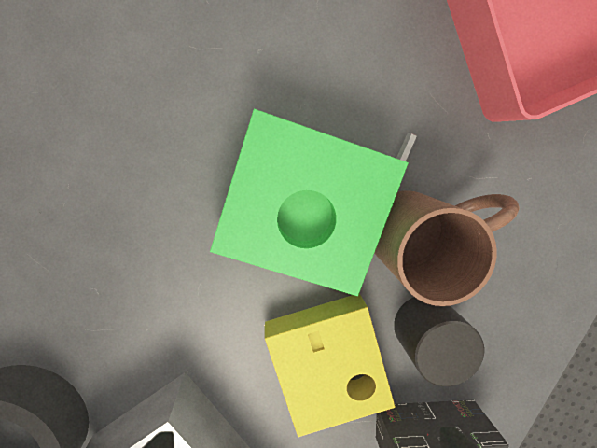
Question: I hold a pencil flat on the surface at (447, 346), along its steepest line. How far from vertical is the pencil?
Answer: approximately 90°

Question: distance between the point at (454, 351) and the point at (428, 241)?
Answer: approximately 3.5 inches

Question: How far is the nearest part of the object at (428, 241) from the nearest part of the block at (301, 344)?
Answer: approximately 1.3 inches

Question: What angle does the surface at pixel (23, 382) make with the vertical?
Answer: approximately 0°

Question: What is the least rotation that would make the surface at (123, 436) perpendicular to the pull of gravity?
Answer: approximately 90°

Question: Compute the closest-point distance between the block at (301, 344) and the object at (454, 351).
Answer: approximately 0.8 inches

